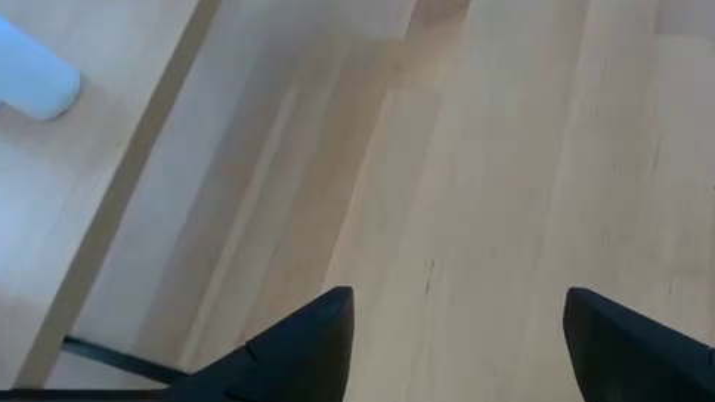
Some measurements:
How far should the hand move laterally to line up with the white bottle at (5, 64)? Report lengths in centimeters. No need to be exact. The side-to-side move that centers the gripper on the white bottle at (5, 64) is 20 centimeters to the left.
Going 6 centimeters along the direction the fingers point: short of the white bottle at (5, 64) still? yes
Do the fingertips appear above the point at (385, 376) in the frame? Yes.
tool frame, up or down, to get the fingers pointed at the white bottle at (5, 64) For pointing at the white bottle at (5, 64), the required vertical shift in gripper coordinates is up.
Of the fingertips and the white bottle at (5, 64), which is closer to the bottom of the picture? The fingertips are nearer the bottom of the picture than the white bottle at (5, 64).
